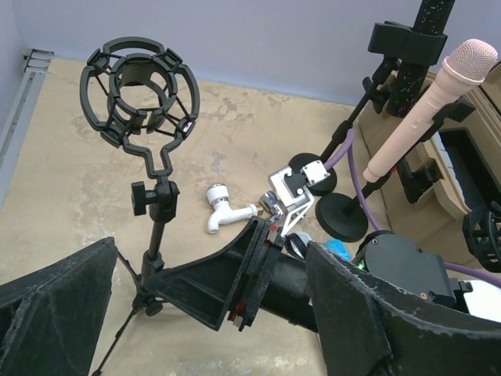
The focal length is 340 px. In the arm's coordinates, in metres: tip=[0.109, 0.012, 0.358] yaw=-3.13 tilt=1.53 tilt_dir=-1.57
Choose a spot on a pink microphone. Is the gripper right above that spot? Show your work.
Pink microphone: at (467, 64)
Going straight down, the gripper lands: below the image
Offset right in the image ≈ 0.285 m
Offset up in the image ≈ 0.271 m
Image right, in the arm's axes = (cos(yaw), sin(yaw)) = (cos(-3.13), sin(-3.13)) = (-1.000, -0.012)
Image up, in the arm's axes = (-sin(yaw), cos(yaw)) = (0.012, -1.000)
Move = offset right * image right + offset up * image up = 0.285 * (-1.000, -0.012) + 0.271 * (0.012, -1.000) = (-0.282, -0.274) m
Target = tip + move = (0.109, 0.012) + (-0.282, -0.274) = (-0.173, -0.262) m
Length of the move = sqrt((-0.282)^2 + (-0.274)^2) = 0.393 m
Lined up (within 0.02 m)? 0.393 >= 0.02, so no
